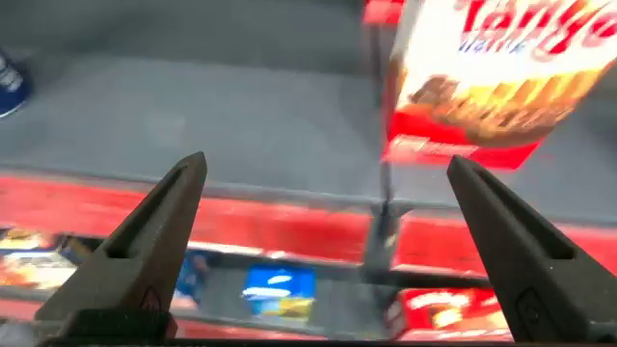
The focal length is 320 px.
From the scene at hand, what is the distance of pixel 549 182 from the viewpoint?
0.218 metres

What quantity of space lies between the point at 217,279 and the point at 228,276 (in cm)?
2.1

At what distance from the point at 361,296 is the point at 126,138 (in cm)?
46.4

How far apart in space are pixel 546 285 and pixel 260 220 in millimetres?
167

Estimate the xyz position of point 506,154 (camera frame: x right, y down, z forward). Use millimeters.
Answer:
(135, -12, 212)

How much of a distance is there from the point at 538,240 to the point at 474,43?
0.378ft

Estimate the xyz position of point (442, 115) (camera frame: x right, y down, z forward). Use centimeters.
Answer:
(8.3, -3.5, 19.3)

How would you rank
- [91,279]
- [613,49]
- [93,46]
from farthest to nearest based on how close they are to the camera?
[93,46] > [613,49] > [91,279]

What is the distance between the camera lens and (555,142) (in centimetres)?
24.0

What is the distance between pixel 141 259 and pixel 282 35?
0.300 m

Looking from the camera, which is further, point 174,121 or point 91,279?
point 174,121

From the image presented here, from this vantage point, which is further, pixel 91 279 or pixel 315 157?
pixel 315 157

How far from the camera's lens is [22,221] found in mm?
235

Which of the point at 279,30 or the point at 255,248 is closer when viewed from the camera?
the point at 255,248

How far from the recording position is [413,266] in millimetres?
218

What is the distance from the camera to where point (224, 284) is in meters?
0.562

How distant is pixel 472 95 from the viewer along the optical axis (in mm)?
181

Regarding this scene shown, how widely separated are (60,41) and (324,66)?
0.262 m

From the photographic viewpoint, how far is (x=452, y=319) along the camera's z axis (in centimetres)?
44.5

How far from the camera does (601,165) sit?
0.744ft

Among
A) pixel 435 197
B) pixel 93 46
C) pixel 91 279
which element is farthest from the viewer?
pixel 93 46

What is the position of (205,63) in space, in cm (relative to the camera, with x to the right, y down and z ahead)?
(-9.5, -10.3, 29.6)

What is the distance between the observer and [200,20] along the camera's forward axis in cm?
33.8
